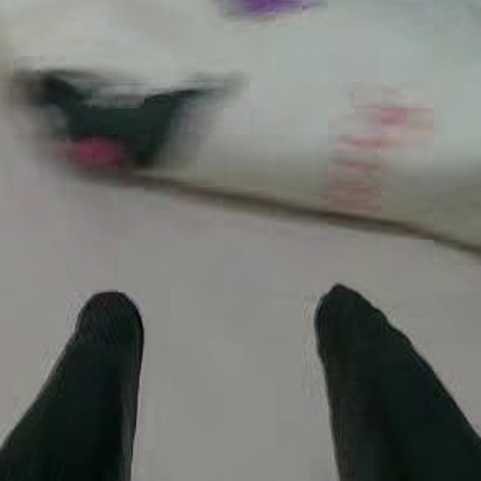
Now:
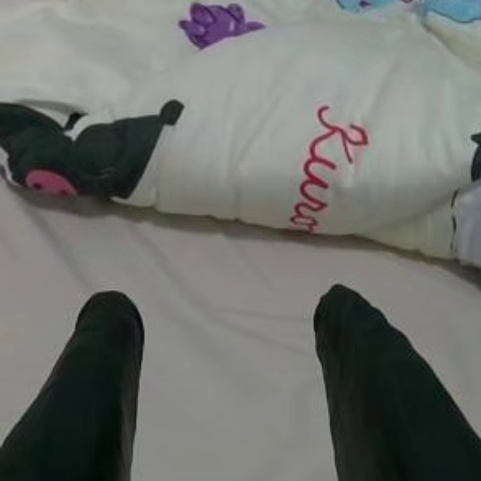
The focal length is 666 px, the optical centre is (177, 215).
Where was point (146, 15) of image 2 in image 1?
out of view
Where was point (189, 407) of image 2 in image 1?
[214, 382]
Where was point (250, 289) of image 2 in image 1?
[281, 268]
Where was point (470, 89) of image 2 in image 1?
out of view
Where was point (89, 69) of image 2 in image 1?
[129, 39]
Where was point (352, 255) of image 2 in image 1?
[386, 239]
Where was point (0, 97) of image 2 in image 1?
[40, 64]
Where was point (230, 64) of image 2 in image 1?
[273, 40]
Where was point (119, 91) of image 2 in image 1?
[158, 62]
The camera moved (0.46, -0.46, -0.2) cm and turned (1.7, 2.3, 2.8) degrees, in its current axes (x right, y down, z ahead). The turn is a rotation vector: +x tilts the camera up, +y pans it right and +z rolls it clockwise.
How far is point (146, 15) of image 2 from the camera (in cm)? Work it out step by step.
Same point in image 1: out of view, so can't triangulate
Depth ~ 60.9 cm
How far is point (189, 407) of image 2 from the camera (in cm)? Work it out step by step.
Same point in image 1: (214, 382)
Lens distortion: small
Corrected for the turn = (214, 382) rotated by (-1.7, -2.3, -2.8) degrees = (196, 401)
Shift in x = 196 - 189 = 7 px, too small to triangulate
Depth ~ 42.3 cm
